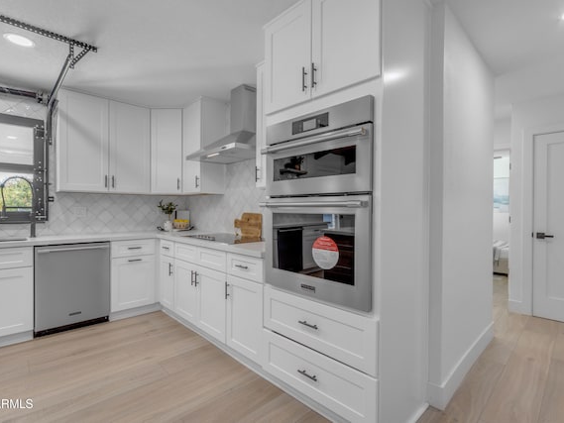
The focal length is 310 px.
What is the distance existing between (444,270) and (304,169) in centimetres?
105

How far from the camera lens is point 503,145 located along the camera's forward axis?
16.7ft

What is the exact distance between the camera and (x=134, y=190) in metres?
3.65

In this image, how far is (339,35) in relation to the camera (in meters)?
1.62

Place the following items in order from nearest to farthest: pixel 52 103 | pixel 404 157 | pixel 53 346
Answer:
pixel 404 157 < pixel 53 346 < pixel 52 103

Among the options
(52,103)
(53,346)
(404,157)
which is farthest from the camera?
(52,103)

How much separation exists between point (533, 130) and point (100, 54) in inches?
171

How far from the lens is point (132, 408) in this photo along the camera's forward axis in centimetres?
187

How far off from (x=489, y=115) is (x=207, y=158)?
8.76ft

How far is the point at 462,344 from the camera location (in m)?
2.20

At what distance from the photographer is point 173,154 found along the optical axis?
3.76m

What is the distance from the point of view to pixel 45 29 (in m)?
2.14

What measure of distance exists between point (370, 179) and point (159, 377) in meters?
2.00

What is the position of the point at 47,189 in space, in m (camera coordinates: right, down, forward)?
(-2.52, -0.23, 3.30)

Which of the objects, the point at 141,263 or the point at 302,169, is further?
the point at 141,263

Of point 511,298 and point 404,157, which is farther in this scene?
point 511,298

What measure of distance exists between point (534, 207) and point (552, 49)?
176cm

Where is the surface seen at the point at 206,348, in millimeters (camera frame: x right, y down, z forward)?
(-650, 1177, 2654)

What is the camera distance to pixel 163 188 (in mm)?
3790

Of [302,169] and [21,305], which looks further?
[21,305]

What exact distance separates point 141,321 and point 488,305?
3355mm

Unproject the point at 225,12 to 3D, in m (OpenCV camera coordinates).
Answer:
(-0.37, -1.29, 1.99)

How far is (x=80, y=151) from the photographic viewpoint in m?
3.27
